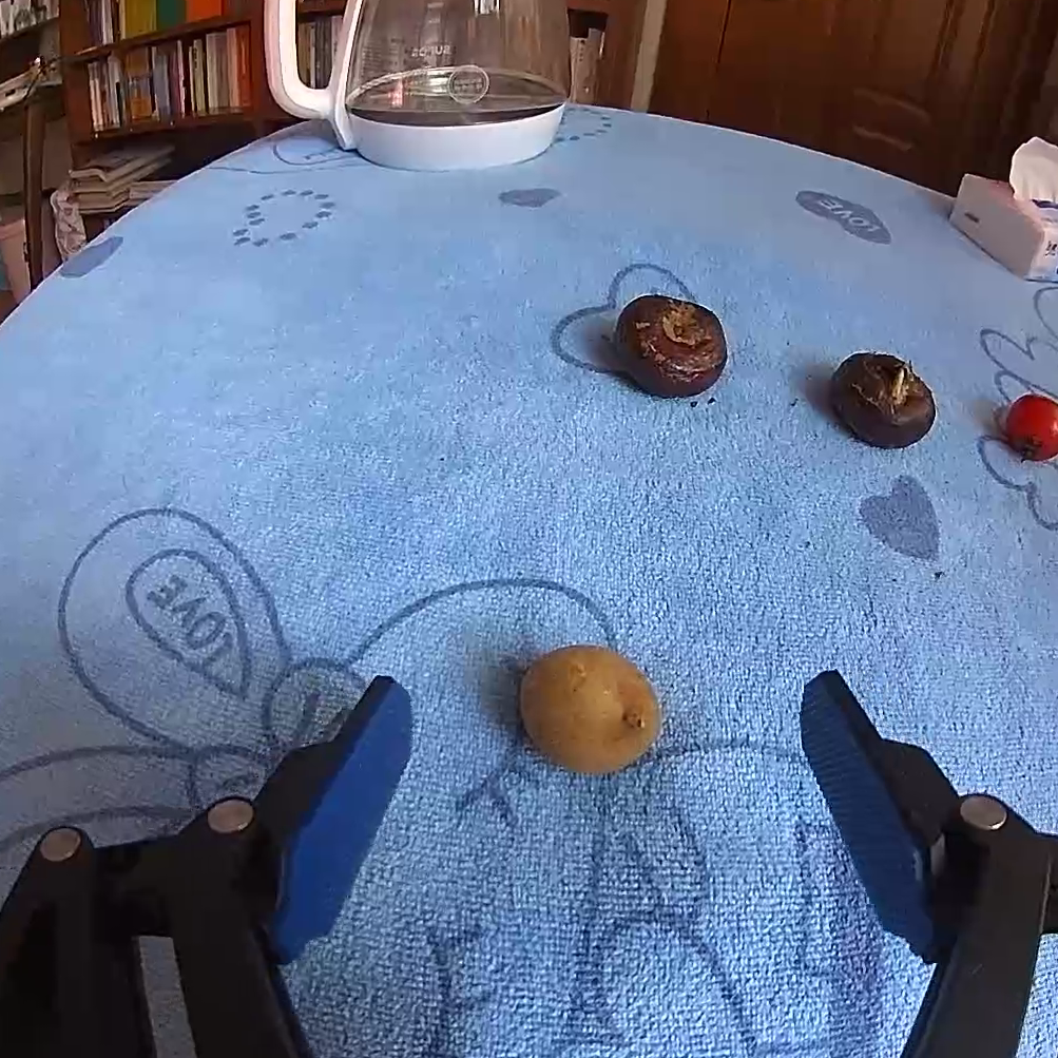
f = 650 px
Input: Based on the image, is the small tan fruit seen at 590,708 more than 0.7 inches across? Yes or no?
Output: Yes.
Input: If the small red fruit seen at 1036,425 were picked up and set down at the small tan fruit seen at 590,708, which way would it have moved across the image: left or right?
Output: Left.
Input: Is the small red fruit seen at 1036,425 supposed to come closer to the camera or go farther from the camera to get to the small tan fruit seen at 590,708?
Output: Closer.
